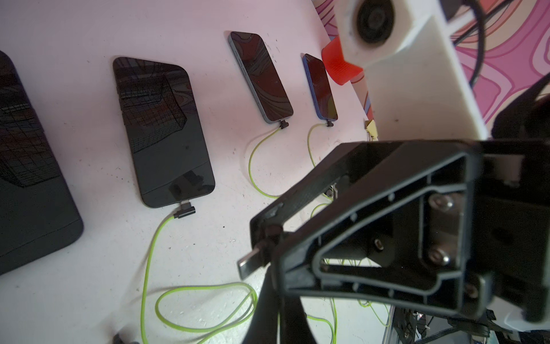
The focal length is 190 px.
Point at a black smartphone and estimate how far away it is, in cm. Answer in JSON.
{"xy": [172, 167], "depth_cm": 19.9}
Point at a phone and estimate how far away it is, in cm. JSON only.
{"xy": [247, 44], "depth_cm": 31.8}
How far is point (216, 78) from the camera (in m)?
0.271
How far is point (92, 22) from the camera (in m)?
0.193
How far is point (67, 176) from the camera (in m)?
0.153
